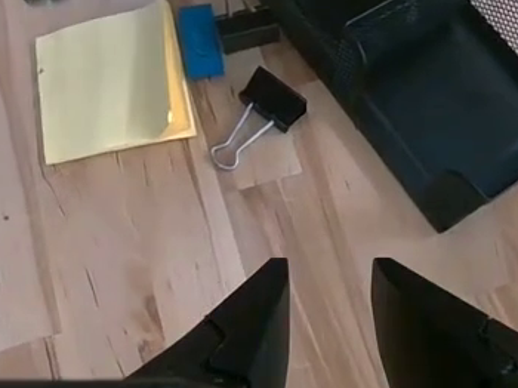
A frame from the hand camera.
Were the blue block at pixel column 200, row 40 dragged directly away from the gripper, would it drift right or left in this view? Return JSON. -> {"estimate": "left"}
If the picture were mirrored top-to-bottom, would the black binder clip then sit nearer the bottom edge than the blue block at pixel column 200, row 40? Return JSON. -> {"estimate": "no"}
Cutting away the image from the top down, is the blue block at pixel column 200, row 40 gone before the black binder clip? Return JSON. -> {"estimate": "yes"}
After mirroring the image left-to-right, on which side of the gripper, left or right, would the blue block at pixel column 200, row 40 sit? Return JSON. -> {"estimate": "right"}
